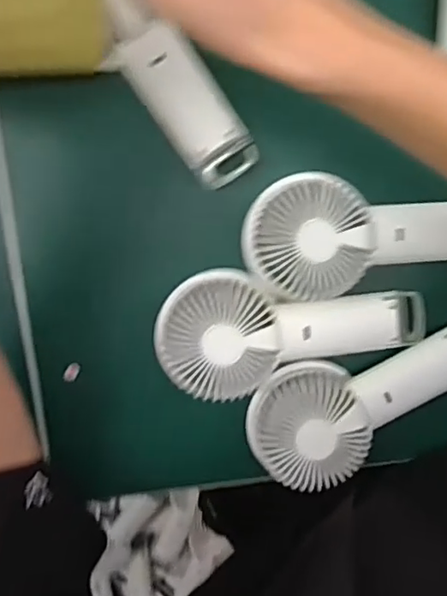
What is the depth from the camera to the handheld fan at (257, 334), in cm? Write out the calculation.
Edges: (165, 373), (418, 294)
True size across the line of sight ≈ 18.6 cm
Size in the image = √((418 - 165)² + (373 - 294)²) = 265 px
Focal length ≈ 580 px
Distance = focal length · true size / size in the image = 580 · 18.6 / 265 = 40.7 cm
